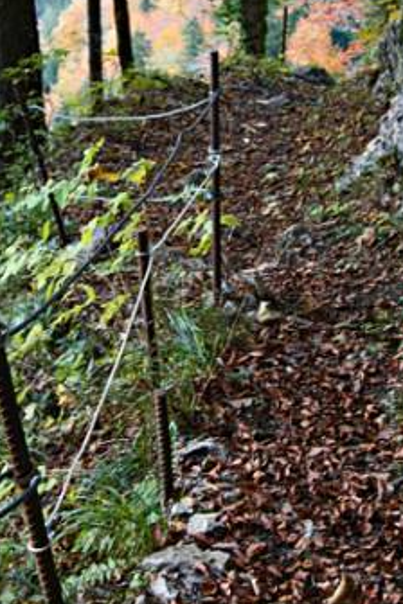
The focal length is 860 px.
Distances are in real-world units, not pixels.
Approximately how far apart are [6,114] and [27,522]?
5.09 metres

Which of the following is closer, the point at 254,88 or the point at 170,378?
the point at 170,378

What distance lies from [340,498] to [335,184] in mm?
3217

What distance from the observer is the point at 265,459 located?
400cm

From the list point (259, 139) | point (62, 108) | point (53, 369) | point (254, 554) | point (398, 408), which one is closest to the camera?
point (254, 554)

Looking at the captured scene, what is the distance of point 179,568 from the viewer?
3398mm

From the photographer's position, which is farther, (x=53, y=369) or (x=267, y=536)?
(x=53, y=369)

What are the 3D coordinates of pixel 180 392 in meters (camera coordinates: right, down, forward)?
(-0.11, 0.43, 4.39)

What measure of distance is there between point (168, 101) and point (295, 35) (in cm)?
3082

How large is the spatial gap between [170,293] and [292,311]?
0.75 metres

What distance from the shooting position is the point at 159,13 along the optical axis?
188ft

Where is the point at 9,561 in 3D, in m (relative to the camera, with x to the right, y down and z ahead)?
(-0.76, 1.00, 3.55)

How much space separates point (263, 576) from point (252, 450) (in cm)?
76

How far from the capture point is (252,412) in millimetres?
4330

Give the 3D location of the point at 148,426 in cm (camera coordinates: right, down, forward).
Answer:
(-26, 58, 425)

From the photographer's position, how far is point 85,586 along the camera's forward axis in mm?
3414

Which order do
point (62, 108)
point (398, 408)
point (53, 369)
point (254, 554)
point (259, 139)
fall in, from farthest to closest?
point (62, 108) > point (259, 139) > point (53, 369) > point (398, 408) > point (254, 554)

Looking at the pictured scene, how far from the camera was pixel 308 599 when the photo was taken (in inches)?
130

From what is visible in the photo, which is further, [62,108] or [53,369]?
[62,108]

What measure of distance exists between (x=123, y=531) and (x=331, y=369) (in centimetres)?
146

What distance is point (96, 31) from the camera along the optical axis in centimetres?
1171

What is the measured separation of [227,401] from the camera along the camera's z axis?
442 centimetres

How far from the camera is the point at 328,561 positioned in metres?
3.45
